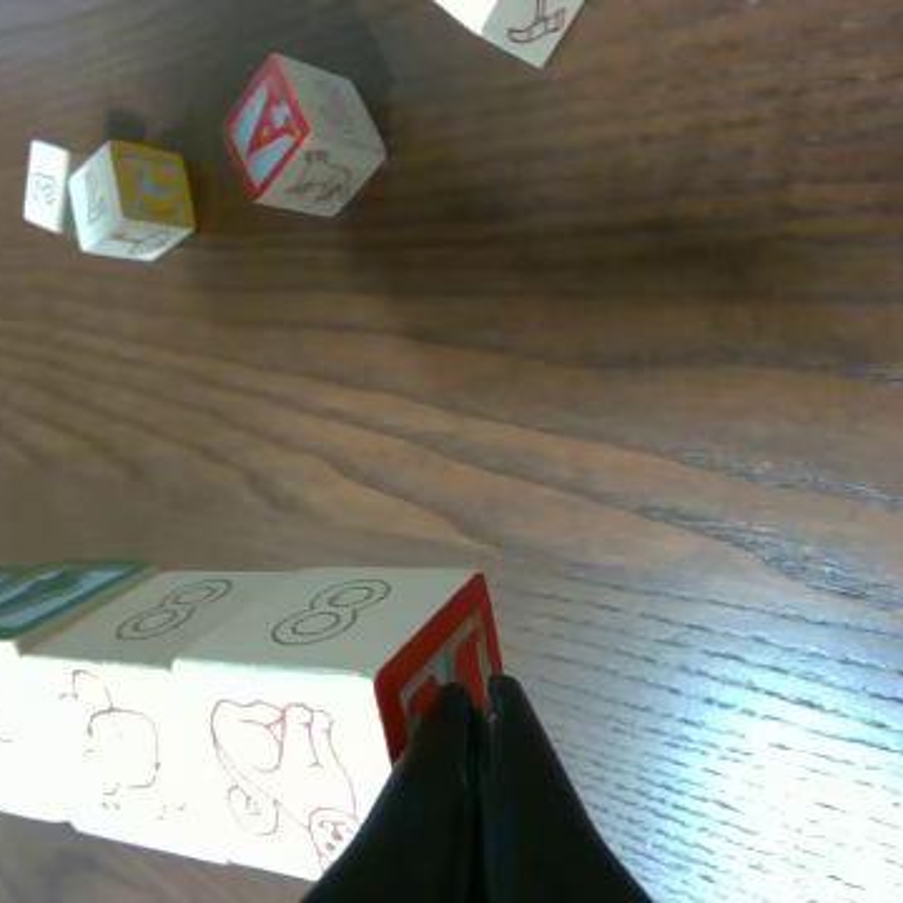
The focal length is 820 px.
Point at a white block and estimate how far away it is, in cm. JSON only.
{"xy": [304, 141], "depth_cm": 21.6}
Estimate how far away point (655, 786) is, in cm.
19.9
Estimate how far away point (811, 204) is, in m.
0.167
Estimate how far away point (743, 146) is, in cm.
17.5
